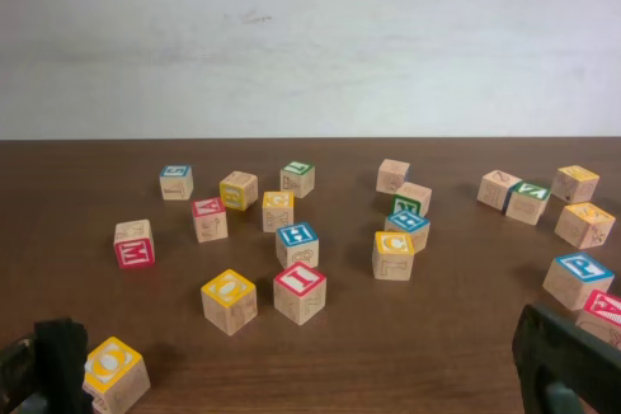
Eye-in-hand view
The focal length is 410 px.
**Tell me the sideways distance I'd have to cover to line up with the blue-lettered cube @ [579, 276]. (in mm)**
229mm right.

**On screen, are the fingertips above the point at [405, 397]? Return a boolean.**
True.

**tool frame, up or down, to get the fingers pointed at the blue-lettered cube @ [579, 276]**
Down.

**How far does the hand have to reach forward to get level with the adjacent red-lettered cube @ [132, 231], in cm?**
25.0cm.

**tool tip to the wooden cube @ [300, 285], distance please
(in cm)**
21.9cm.

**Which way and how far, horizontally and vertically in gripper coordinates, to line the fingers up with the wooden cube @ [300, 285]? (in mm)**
10mm right and 127mm down.

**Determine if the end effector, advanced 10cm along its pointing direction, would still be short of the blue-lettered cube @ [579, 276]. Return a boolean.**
True

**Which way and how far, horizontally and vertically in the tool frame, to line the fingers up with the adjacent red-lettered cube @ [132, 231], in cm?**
14.1cm left and 12.5cm down.

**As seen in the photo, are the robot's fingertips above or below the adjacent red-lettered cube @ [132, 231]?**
Below.

